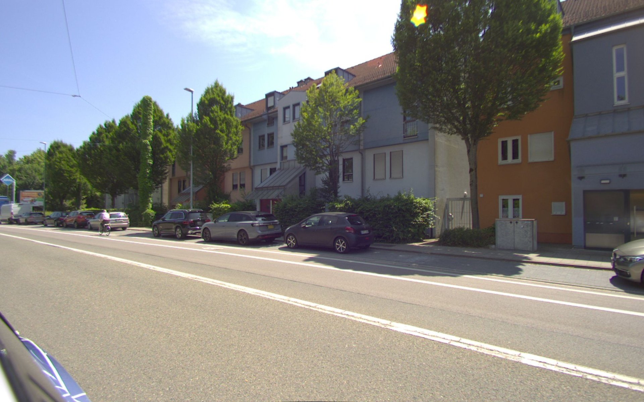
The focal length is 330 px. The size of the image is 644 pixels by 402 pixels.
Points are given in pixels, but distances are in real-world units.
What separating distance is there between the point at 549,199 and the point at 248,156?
2126 cm

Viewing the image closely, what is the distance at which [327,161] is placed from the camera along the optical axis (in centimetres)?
1890

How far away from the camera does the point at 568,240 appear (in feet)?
46.6

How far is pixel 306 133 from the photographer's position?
1769cm

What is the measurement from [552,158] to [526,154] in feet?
3.40

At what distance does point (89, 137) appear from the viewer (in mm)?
35150

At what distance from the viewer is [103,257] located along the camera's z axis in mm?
10440

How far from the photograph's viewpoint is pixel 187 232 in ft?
61.5

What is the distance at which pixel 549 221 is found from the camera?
1472cm

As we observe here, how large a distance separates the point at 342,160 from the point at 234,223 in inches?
346

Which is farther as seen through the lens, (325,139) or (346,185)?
(346,185)

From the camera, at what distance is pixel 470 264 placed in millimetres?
9955

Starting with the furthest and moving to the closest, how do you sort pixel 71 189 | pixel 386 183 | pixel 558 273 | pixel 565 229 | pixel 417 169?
pixel 71 189 → pixel 386 183 → pixel 417 169 → pixel 565 229 → pixel 558 273

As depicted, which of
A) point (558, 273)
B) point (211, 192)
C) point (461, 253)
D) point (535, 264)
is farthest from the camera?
point (211, 192)

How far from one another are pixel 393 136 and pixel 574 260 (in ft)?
36.2

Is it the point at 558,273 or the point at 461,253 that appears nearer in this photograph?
the point at 558,273

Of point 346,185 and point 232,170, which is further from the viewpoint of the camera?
point 232,170

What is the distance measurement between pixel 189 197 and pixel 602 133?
90.2ft

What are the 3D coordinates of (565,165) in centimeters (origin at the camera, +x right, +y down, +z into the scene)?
(1068, -145, 1440)

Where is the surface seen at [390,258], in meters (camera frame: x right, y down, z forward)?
(2.45, 1.92, 11.19)

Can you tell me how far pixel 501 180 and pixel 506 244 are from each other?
5280 mm

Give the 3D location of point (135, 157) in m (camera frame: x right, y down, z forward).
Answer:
(-16.68, -3.82, 30.79)

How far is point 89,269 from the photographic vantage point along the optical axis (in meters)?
8.30
